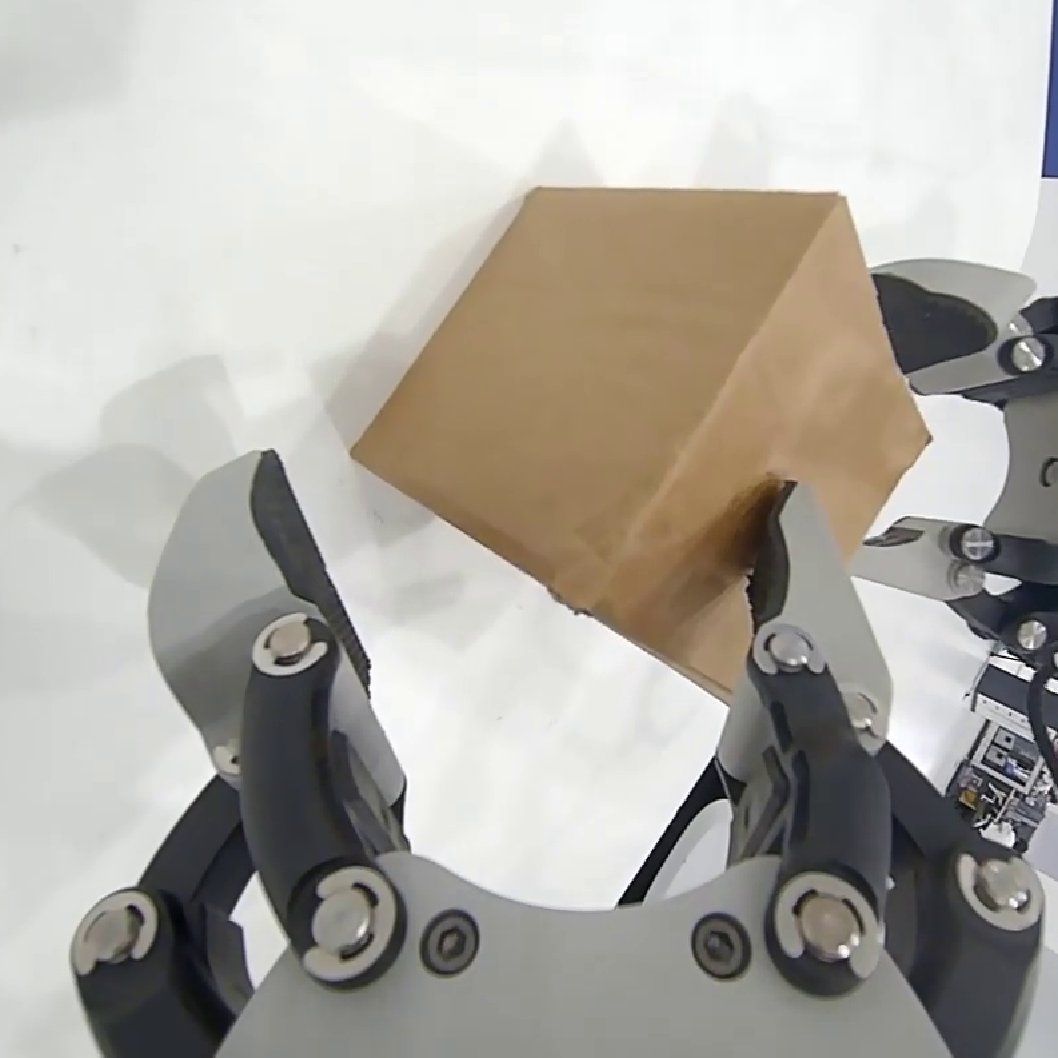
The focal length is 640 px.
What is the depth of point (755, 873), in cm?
6.3
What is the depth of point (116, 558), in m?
0.119
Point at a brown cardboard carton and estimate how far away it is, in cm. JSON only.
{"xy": [609, 411], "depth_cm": 11.2}
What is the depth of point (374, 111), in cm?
12.3
